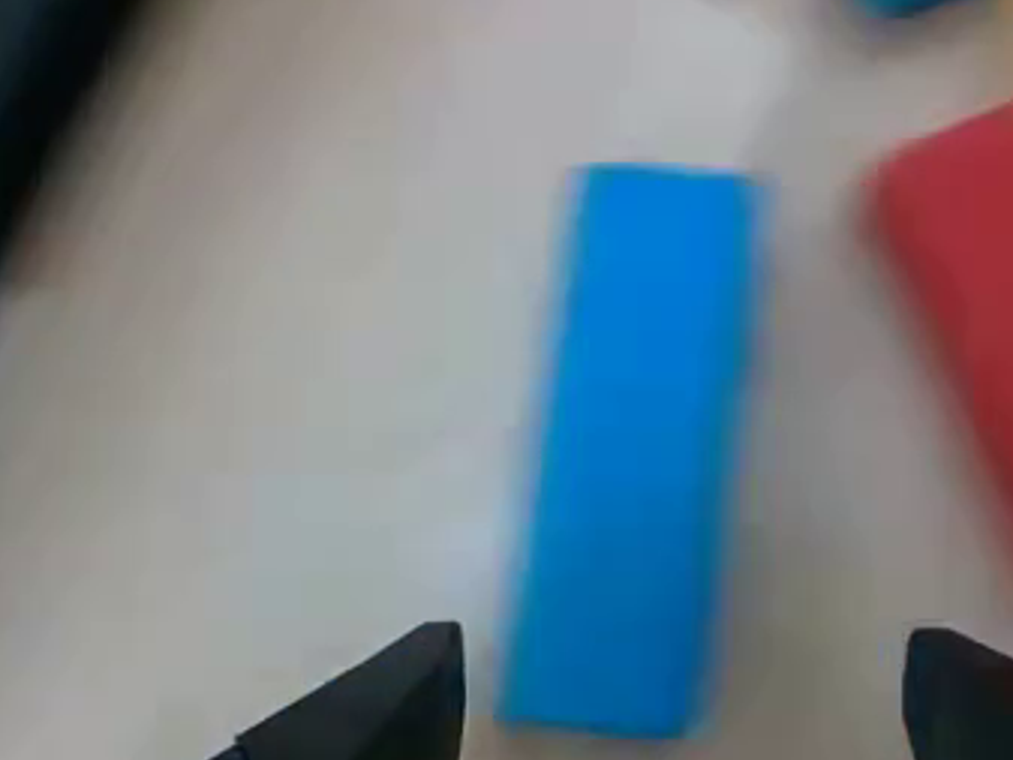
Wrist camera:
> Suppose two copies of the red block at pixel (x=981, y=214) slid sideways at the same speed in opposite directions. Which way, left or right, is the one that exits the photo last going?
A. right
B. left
B. left
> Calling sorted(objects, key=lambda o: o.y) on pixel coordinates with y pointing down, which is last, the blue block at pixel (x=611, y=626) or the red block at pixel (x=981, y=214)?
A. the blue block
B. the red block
A. the blue block
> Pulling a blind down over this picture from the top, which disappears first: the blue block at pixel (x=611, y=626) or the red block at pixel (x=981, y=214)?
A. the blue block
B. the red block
B. the red block
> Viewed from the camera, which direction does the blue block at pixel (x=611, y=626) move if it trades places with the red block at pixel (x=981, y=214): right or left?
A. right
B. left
A. right
